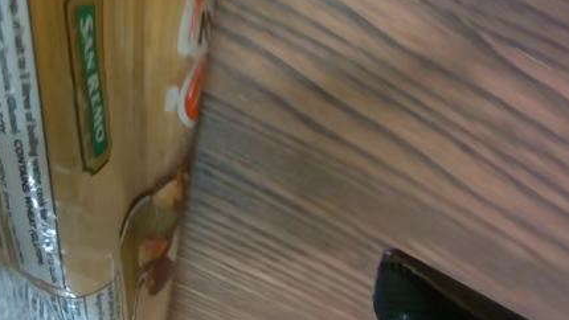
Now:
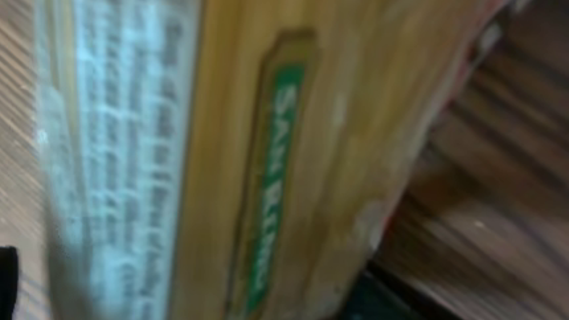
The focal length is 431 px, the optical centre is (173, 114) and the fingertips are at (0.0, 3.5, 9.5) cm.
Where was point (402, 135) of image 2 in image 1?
[170, 35]
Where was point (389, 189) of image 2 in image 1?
[178, 75]
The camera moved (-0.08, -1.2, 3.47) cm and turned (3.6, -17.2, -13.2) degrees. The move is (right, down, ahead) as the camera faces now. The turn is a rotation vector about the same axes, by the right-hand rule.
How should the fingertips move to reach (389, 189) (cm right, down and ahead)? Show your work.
Match in image 1: (178, 75)
Lens distortion: small
Corrected for the turn = (178, 75) rotated by (-3.6, 17.2, 13.2) degrees = (317, 119)
Parallax in x = 317 - 389 = -72 px
Pixels from centre = 317 - 173 = 144 px
Depth = (focal length * move right - pixels from centre * move ahead) / parallax = (431 * (-0.08) - 144 * 3.47) / (-72) = (-34.48 - 499.68) / (-72) = -534.16 / (-72) = 7.4 cm
Right of the camera = (x - centre x) * depth / focal length = (389 - 173) * 7.4 / 431 = 3.7 cm
Down from the camera = (y - centre y) * depth / focal length = (189 - 114) * 7.4 / 431 = 1.3 cm
From the fingertips = (right, down, depth) - fingertips = (3.7, 1.3, 7.4) - (0.0, 3.5, 9.5) = (3.7, -2.2, -2.1) cm
Would closing now pinch that exact spot? no
